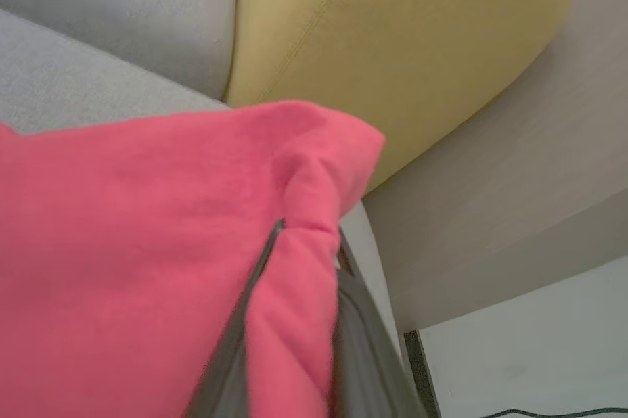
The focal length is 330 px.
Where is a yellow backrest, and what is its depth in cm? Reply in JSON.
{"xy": [382, 19], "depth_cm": 35.6}
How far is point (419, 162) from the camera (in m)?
0.561
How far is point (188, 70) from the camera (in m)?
0.445
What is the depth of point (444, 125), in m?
0.484
